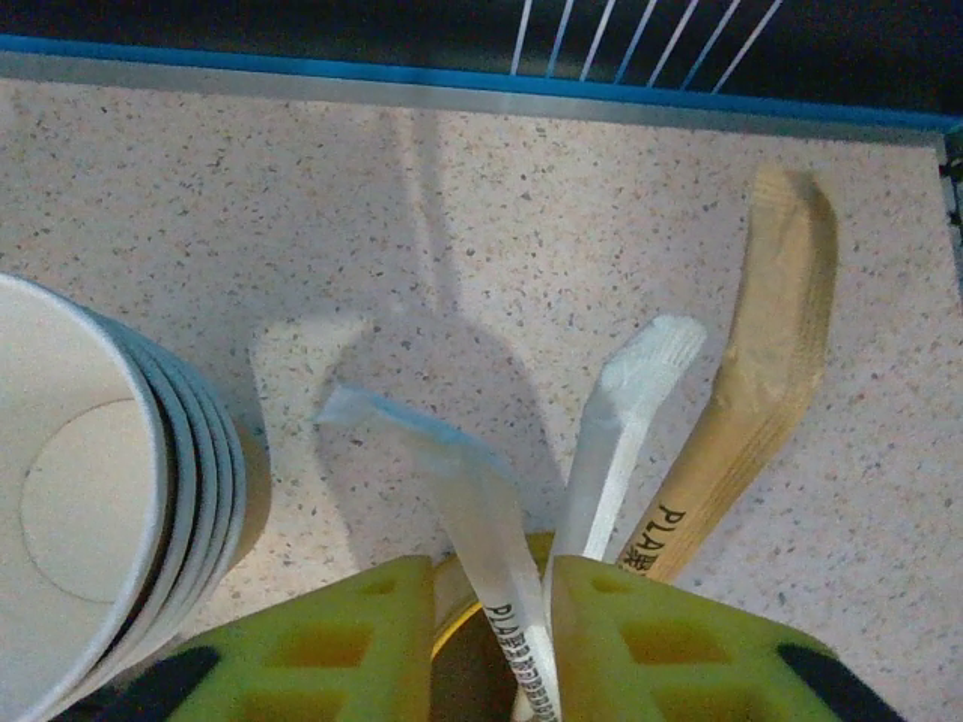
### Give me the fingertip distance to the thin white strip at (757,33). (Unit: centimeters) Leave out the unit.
29.8

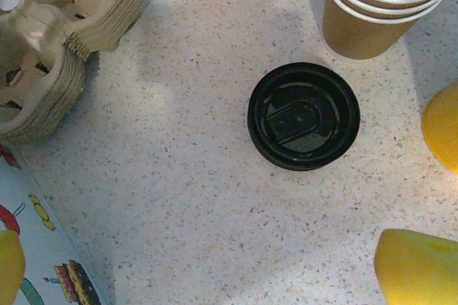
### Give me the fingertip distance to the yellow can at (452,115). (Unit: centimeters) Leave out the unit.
26.4

